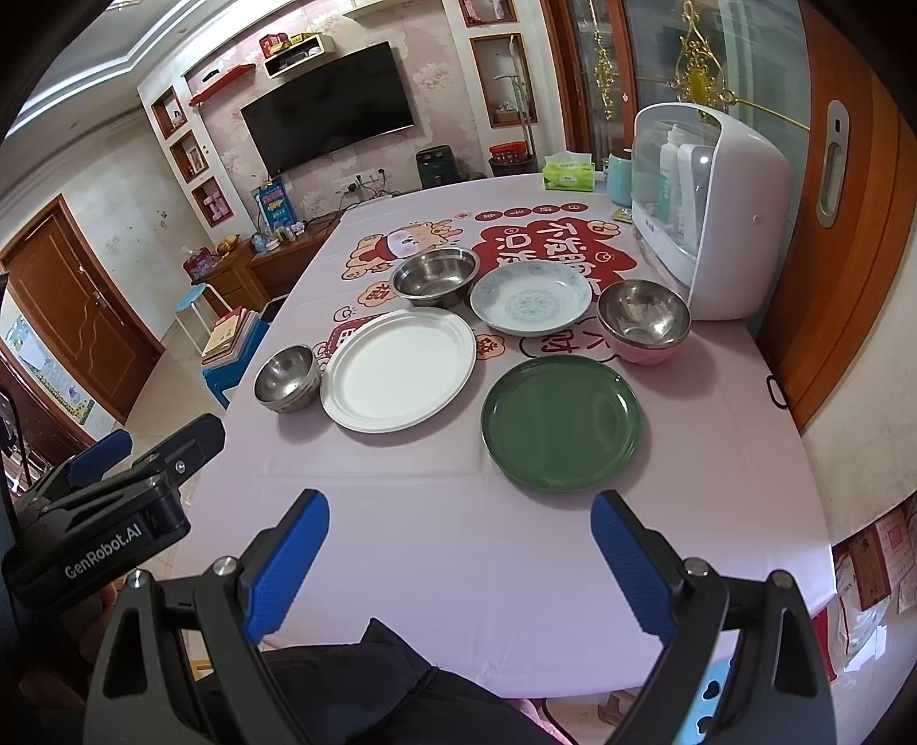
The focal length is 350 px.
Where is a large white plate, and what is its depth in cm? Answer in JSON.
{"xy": [398, 369], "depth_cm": 48.3}
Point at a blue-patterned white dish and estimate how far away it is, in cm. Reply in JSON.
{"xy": [529, 298], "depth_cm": 51.1}
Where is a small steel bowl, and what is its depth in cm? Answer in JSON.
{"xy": [286, 377], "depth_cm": 48.4}
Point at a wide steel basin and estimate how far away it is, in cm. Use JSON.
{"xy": [435, 275], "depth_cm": 58.8}
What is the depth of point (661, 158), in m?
0.382
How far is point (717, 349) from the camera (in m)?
0.383
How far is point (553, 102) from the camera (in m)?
1.386
